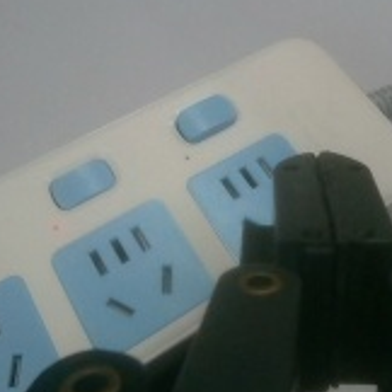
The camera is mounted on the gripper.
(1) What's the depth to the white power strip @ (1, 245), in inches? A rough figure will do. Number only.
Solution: 6
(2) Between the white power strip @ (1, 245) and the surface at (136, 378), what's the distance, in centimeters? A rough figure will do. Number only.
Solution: 11
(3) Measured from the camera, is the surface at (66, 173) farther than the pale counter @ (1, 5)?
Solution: no
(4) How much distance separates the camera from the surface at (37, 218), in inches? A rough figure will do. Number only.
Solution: 6
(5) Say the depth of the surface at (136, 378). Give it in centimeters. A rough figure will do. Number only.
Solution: 6
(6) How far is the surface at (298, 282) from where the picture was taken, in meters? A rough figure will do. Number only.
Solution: 0.07
